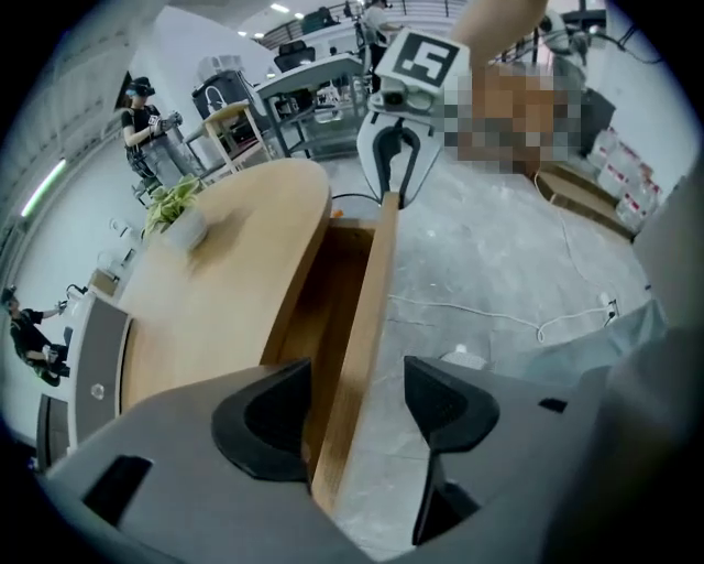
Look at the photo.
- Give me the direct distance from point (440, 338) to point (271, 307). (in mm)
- 521mm.
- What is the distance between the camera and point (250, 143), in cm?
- 77.8cm.
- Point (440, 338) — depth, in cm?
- 47.4cm.
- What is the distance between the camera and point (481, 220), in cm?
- 68.5cm.
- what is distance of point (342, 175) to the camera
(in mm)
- 1097mm.
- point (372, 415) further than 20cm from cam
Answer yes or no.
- Yes.
